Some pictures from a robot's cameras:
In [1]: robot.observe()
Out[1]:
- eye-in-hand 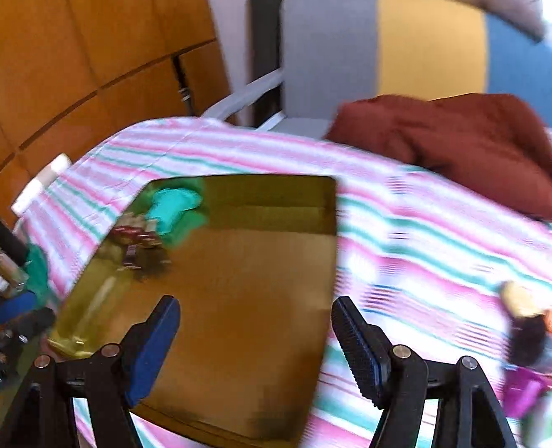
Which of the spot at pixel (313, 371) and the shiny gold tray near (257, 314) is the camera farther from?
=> The shiny gold tray near (257, 314)
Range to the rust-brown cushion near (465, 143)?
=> 31.2 cm
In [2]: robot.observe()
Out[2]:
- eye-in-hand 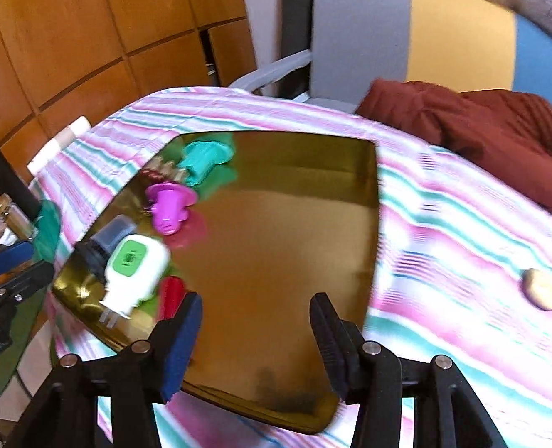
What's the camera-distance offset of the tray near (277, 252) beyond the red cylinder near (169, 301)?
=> 5.4 cm
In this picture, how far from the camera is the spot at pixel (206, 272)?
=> 23.7 cm
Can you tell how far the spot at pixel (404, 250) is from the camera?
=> 23.3 cm
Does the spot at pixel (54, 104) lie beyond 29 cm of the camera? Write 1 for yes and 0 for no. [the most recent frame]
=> 1
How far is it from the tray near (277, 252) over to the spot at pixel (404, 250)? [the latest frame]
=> 12.8 cm
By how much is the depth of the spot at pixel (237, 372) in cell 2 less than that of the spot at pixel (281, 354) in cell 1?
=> 3.4 cm
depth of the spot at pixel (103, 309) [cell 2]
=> 21.1 cm
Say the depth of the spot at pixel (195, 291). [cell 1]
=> 26.3 cm
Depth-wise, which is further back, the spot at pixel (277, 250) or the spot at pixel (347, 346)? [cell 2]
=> The spot at pixel (277, 250)
